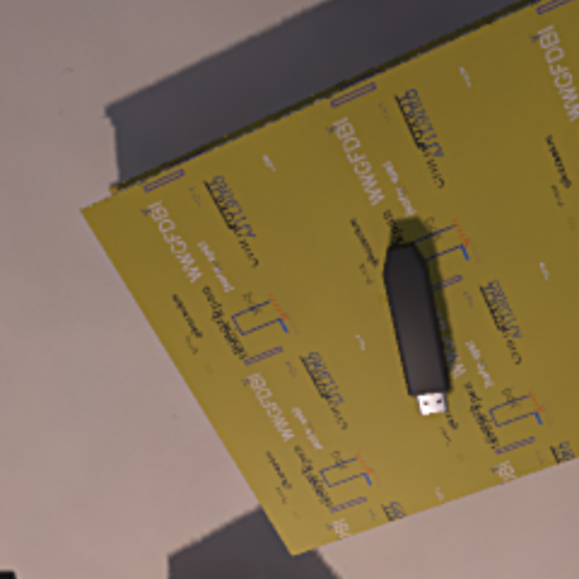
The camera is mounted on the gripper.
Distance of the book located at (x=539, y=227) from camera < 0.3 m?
yep

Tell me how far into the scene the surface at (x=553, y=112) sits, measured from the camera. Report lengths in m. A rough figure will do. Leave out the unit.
0.21

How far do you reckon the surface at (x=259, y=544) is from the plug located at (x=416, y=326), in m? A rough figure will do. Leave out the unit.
0.11

